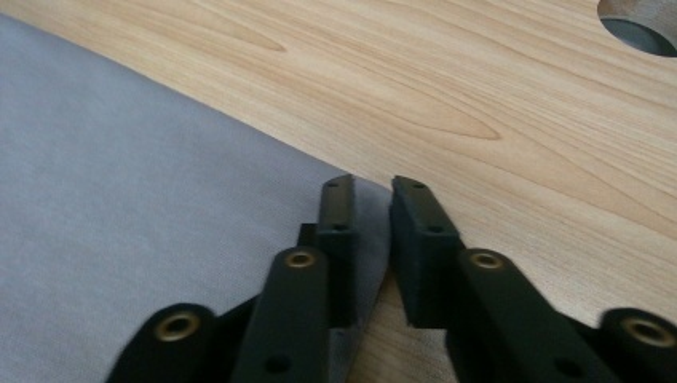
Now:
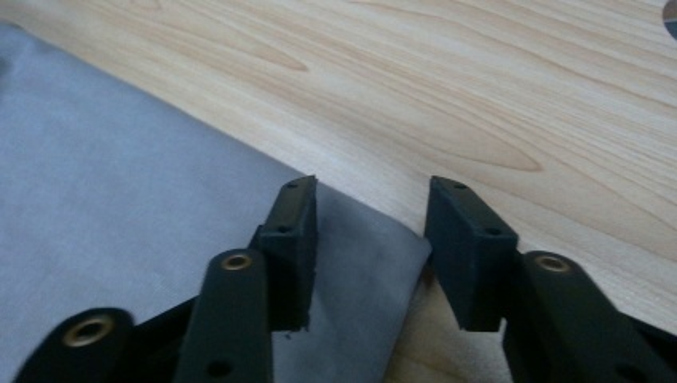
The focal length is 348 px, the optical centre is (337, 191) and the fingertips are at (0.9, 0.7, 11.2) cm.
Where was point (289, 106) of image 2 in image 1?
[269, 83]
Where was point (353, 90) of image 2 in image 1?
[329, 69]
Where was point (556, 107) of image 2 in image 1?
[512, 85]
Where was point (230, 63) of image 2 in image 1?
[209, 42]
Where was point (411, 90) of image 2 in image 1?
[383, 69]
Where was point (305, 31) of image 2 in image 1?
[282, 15]
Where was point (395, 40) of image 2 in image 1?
[367, 25]
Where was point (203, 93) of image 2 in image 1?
[182, 70]
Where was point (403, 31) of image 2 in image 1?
[374, 17]
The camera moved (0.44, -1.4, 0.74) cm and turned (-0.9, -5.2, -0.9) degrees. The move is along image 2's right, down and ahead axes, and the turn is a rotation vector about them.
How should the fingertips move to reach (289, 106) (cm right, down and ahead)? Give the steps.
Match in image 1: (269, 83)
Lens distortion: small
Without the rotation = (269, 83) rotated by (0.9, 5.2, 0.9) degrees = (303, 78)
Parallax in y = 78 − 106 = -28 px
Pixels from centre = 78 − 191 = -113 px
Depth = (focal length × move down − pixels from centre × move ahead) ÷ parallax = (348 × (-1.4) − (-113) × 0.74) ÷ (-28) = (-487.2 − (-83.62)) ÷ (-28) = -403.58 ÷ (-28) = 14.4 cm
Right of the camera = (x − centre x) × depth ÷ focal length = (289 − 337) × 14.4 ÷ 348 = -2.0 cm
Down from the camera = (y − centre y) × depth ÷ focal length = (106 − 191) × 14.4 ÷ 348 = -3.5 cm
From the fingertips = (right, down, depth) − fingertips = (-2.0, -3.5, 14.4) − (0.9, 0.7, 11.2) = (-2.9, -4.2, 3.2) cm
Is that point where the fingertips would close? no
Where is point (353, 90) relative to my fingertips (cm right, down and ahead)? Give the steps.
Match in image 1: (329, 69)
Lens distortion: small
Without the rotation = (329, 69) rotated by (0.9, 5.2, 0.9) degrees = (363, 63)
Parallax in y = 63 − 90 = -27 px
Pixels from centre = 63 − 191 = -128 px
Depth = (focal length × move down − pixels from centre × move ahead) ÷ parallax = (348 × (-1.4) − (-128) × 0.74) ÷ (-27) = (-487.2 − (-94.72)) ÷ (-27) = -392.48 ÷ (-27) = 14.5 cm
Right of the camera = (x − centre x) × depth ÷ focal length = (353 − 337) × 14.5 ÷ 348 = 0.7 cm
Down from the camera = (y − centre y) × depth ÷ focal length = (90 − 191) × 14.5 ÷ 348 = -4.2 cm
From the fingertips = (right, down, depth) − fingertips = (0.7, -4.2, 14.5) − (0.9, 0.7, 11.2) = (-0.2, -4.9, 3.3) cm
Is that point where the fingertips would close? no
